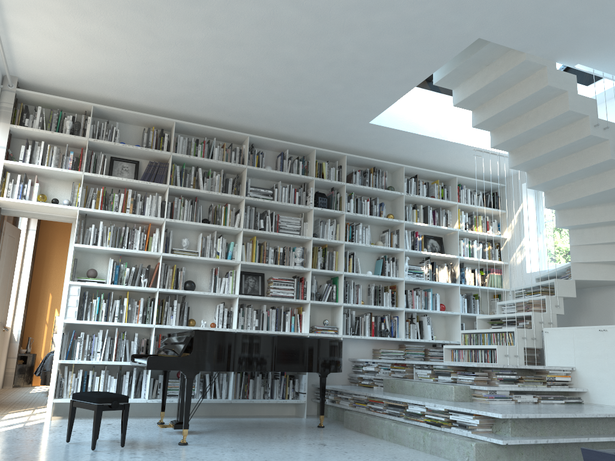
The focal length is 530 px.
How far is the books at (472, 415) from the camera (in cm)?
381.1
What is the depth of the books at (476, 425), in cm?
380.9
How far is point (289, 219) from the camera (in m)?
6.350
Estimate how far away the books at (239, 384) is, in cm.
576.2
